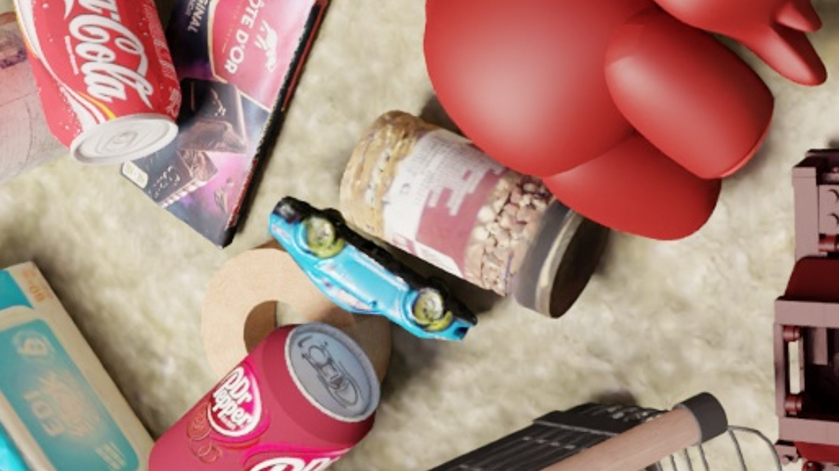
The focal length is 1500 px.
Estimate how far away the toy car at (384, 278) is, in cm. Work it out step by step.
Endpoints: (272, 207), (462, 339)
Real size ~ 10.4 cm
Apparent size = sqrt((462 - 272)**2 + (339 - 207)**2) = 231 px
Depth = focal length * real size / apparent size = 1500 * 10.4 / 231 = 67.5 cm
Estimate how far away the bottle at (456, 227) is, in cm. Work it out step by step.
Endpoints: (351, 153), (597, 266)
Real size ~ 11.6 cm
Apparent size = sqrt((597 - 351)**2 + (266 - 153)**2) = 271 px
Depth = focal length * real size / apparent size = 1500 * 11.6 / 271 = 64.2 cm
